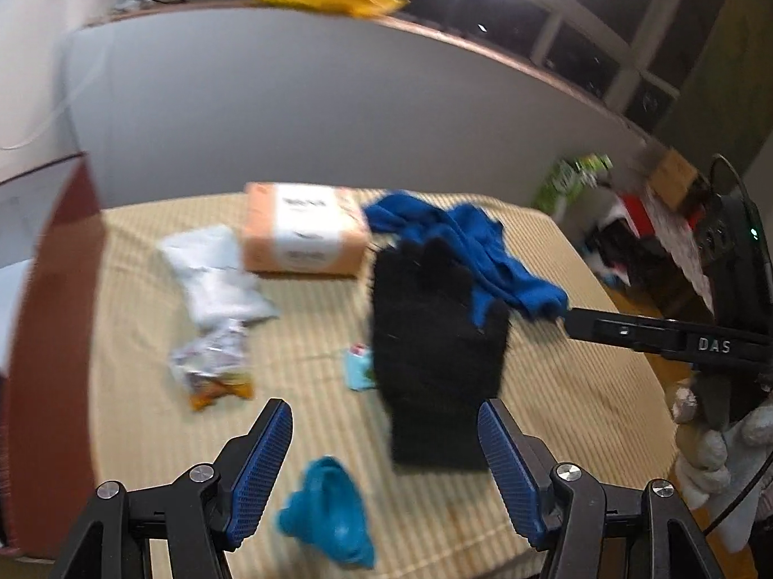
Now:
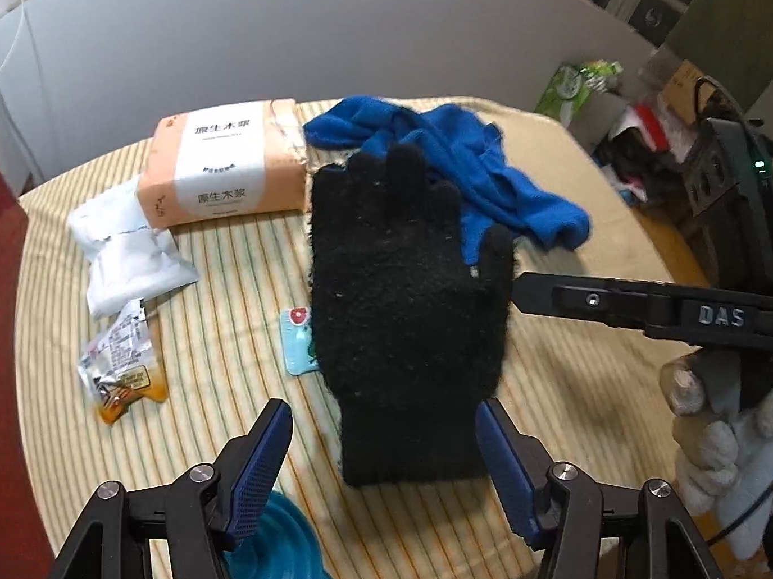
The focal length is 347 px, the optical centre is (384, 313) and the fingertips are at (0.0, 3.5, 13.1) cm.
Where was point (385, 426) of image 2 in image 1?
[421, 425]
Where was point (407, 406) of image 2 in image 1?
[436, 414]
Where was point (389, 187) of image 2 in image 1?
[424, 266]
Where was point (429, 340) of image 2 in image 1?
[451, 371]
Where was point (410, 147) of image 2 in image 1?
[440, 239]
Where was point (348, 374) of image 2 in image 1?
[396, 391]
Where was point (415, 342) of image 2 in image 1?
[442, 372]
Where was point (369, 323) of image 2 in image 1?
[412, 357]
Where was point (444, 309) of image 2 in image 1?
[461, 351]
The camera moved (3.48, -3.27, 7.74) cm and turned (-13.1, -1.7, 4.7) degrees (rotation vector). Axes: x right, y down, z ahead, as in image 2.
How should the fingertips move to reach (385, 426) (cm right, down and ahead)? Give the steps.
Same point in image 1: (421, 425)
Lens distortion: small
Without the rotation = (421, 425) rotated by (13.1, 1.7, -4.7) degrees = (435, 339)
Disparity in y = 339 − 426 = -87 px
Pixels from centre = 339 − 313 = 26 px
Depth = (focal length × move down − pixels from centre × move ahead) ÷ disparity = (347 × (-3.27) − 26 × 7.74) ÷ (-87) = (-1134.69 − 201.24) ÷ (-87) = -1335.93 ÷ (-87) = 15.4 cm
Right of the camera ≈ 0.0 cm
Down from the camera ≈ 5.2 cm
From the fingertips = (right, down, depth) − fingertips = (0.0, 5.2, 15.4) − (0.0, 3.5, 13.1) = (0.0, 1.7, 2.3) cm
Between the fingers? no
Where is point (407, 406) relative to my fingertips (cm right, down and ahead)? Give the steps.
Same point in image 1: (436, 414)
Lens distortion: small
Without the rotation = (436, 414) rotated by (13.1, 1.7, -4.7) degrees = (449, 328)
Disparity in y = 328 − 406 = -78 px
Pixels from centre = 328 − 313 = 15 px
Depth = (focal length × move down − pixels from centre × move ahead) ÷ disparity = (347 × (-3.27) − 15 × 7.74) ÷ (-78) = (-1134.69 − 116.1) ÷ (-78) = -1250.79 ÷ (-78) = 16.0 cm
Right of the camera = (x − centre x) × depth ÷ focal length = (407 − 384) × 16.0 ÷ 347 = 1.1 cm
Down from the camera = (y − centre y) × depth ÷ focal length = (406 − 313) × 16.0 ÷ 347 = 4.3 cm
From the fingertips = (right, down, depth) − fingertips = (1.1, 4.3, 16.0) − (0.0, 3.5, 13.1) = (1.1, 0.8, 2.9) cm
Between the fingers? no
